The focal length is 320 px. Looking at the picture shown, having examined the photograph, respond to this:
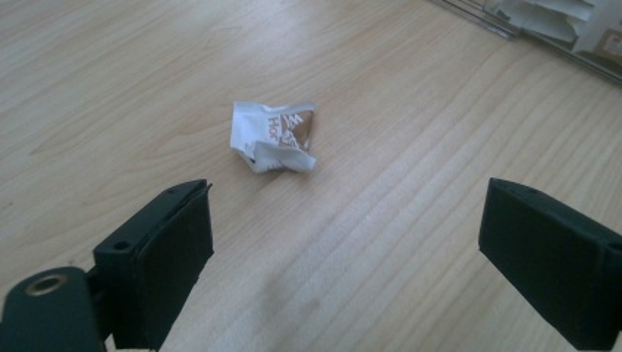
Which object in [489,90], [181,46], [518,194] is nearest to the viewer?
[518,194]

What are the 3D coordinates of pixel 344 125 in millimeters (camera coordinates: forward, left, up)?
(185, -20, 29)

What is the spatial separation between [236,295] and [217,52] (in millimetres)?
163

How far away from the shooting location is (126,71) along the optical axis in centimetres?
21.6

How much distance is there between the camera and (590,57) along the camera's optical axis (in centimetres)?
18.8

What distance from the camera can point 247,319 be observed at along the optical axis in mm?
139

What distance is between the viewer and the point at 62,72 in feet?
0.719

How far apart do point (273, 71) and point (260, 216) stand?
3.99 inches

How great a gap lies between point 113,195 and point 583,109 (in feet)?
0.883

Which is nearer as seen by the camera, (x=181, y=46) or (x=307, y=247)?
(x=307, y=247)

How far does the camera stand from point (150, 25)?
23.8 cm

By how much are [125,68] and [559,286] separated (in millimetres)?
255

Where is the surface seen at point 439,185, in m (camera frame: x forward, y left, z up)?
(0.164, -0.067, -0.005)

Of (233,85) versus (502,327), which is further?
(233,85)

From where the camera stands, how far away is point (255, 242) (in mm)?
155

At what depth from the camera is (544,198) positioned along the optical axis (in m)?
0.080

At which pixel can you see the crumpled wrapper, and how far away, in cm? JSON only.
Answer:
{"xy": [275, 135], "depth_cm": 17.8}

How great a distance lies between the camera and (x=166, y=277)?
7.2cm
